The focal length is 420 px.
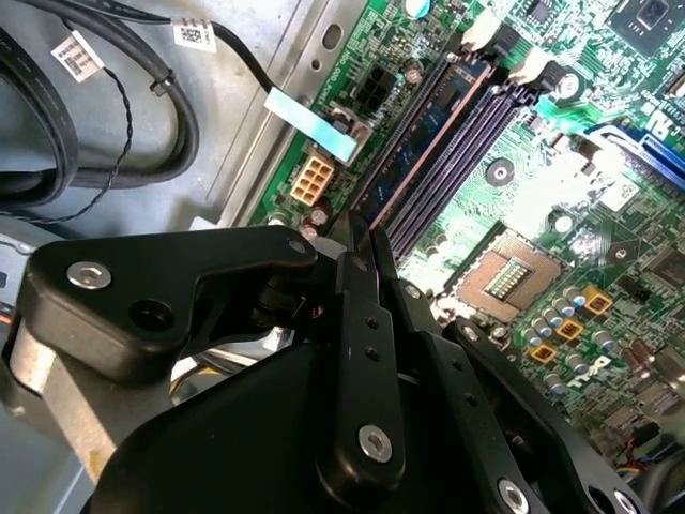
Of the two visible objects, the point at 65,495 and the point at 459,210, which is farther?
the point at 459,210

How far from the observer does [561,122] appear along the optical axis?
0.544 ft

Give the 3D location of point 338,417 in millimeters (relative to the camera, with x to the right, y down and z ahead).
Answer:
(0, 25, 65)

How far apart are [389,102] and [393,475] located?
13.3 cm

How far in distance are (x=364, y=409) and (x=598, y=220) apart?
0.168 m

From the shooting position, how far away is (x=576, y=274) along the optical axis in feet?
0.660

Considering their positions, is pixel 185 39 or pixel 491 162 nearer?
pixel 185 39

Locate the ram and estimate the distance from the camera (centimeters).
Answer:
(424,134), 16.2 centimeters

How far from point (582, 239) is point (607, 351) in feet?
0.227

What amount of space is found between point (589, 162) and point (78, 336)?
7.32 inches

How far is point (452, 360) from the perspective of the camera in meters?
0.094

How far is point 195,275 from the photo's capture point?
82mm

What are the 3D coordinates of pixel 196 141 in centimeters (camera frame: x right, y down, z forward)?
(-6.0, -4.8, 17.6)

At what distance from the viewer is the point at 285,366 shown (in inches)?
3.12

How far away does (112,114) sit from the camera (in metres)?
0.174

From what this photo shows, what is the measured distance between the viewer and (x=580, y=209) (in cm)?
18.5

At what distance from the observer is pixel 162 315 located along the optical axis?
72 millimetres

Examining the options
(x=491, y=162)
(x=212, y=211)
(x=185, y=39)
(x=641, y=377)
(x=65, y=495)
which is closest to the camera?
(x=65, y=495)
